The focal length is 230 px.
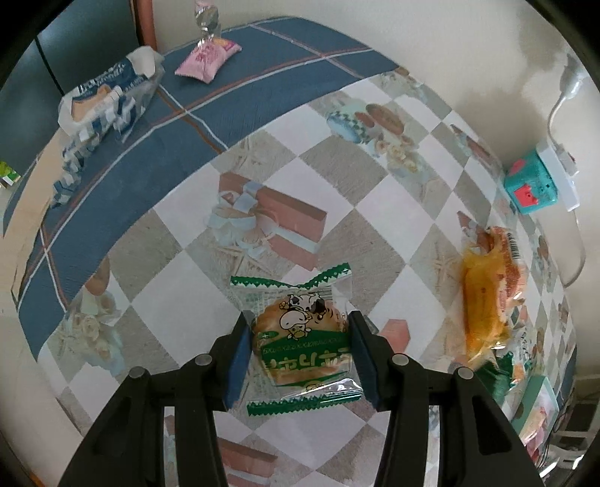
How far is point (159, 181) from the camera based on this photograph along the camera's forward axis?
0.529 feet

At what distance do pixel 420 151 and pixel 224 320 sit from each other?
0.860 ft

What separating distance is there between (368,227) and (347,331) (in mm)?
102

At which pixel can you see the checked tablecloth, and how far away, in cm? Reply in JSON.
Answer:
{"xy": [375, 224], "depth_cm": 18.3}

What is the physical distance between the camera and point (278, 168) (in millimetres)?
181

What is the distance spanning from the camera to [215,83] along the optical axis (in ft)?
0.649

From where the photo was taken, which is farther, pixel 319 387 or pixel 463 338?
pixel 463 338

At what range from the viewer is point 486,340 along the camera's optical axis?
5.68 inches

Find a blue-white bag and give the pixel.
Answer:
[109,97]

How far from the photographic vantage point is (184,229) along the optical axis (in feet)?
0.513

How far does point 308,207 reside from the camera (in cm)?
17.6

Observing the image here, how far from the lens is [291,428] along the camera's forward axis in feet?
0.443

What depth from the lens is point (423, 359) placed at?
16.3 centimetres

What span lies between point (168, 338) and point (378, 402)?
14.0 centimetres

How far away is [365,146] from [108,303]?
270 mm

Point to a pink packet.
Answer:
(208, 58)

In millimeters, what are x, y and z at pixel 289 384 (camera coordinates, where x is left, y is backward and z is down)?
(5, -99, 61)

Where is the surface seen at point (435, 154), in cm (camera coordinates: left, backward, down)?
(-16.4, -22.2, -12.5)

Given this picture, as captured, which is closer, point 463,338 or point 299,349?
point 299,349
